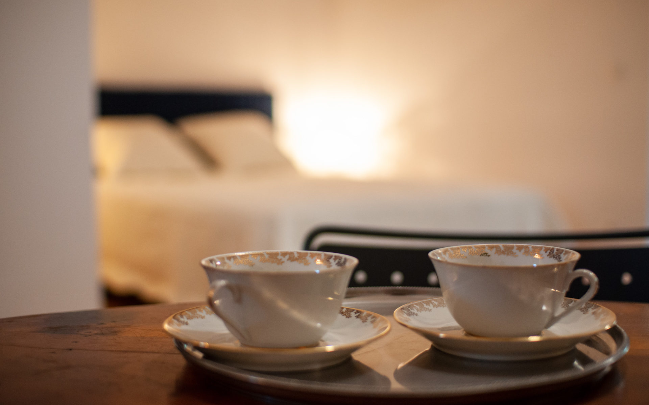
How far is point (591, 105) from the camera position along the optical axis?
3312mm

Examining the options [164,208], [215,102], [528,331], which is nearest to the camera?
[528,331]

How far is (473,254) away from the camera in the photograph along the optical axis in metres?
0.59

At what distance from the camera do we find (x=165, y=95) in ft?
13.3

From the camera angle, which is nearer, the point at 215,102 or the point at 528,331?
the point at 528,331

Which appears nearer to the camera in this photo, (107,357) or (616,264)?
(107,357)

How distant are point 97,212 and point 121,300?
130cm

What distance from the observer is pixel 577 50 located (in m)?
3.36

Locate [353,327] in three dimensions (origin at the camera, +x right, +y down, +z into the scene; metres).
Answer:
(0.03, 0.11, 0.54)

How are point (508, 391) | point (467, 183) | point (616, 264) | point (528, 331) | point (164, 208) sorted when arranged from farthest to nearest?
point (467, 183), point (164, 208), point (616, 264), point (528, 331), point (508, 391)

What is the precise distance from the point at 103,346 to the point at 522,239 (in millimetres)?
779

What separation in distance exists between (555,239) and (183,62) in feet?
11.7

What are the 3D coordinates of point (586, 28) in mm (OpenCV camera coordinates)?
(1458, -967, 3311)

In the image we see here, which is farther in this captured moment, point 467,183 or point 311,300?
point 467,183

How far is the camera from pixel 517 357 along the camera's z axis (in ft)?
1.59

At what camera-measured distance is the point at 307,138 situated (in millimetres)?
4879

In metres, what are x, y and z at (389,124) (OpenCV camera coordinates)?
(0.50, -0.60, 4.54)

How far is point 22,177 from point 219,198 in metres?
0.91

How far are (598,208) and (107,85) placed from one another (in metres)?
3.08

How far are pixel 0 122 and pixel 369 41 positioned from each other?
345 cm

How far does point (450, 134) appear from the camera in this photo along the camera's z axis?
13.5 feet

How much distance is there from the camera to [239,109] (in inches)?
172

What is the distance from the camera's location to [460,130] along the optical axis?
4059 millimetres
